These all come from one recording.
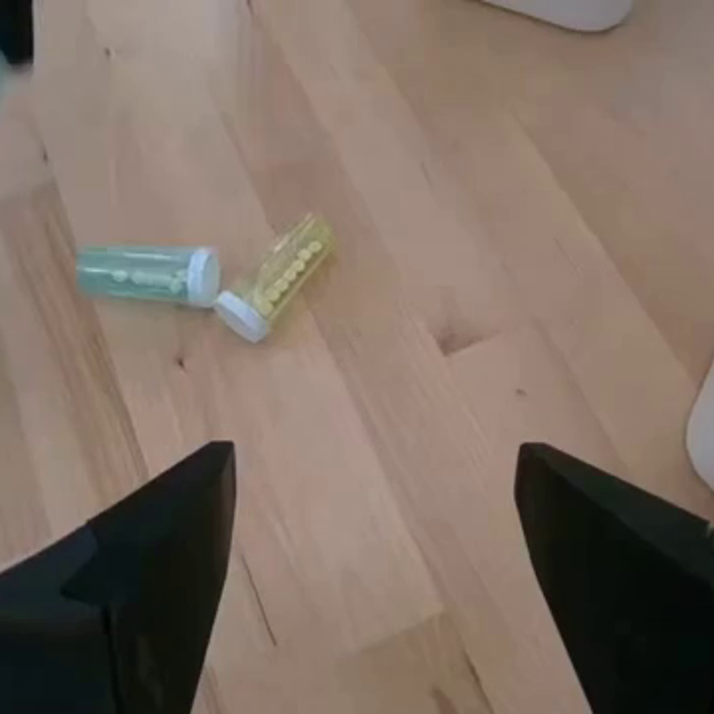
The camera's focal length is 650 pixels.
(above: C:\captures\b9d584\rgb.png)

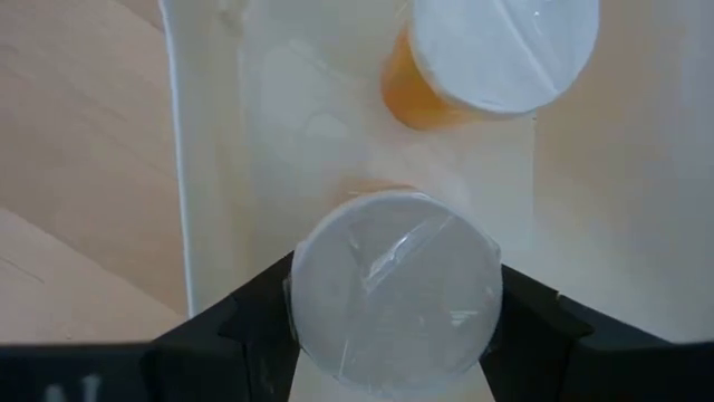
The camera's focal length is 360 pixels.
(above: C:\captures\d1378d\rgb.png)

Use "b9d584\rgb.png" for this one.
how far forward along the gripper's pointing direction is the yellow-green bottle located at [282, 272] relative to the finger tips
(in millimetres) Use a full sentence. Looking down the gripper's axis, the fingertips are behind the yellow-green bottle located at [282, 272] by 197 mm.
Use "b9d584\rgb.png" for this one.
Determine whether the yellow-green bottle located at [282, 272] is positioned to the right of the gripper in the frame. Nope.
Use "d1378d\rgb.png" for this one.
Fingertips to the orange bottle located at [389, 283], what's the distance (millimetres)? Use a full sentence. The separation between the fingertips and the orange bottle located at [389, 283] measures 34 mm.
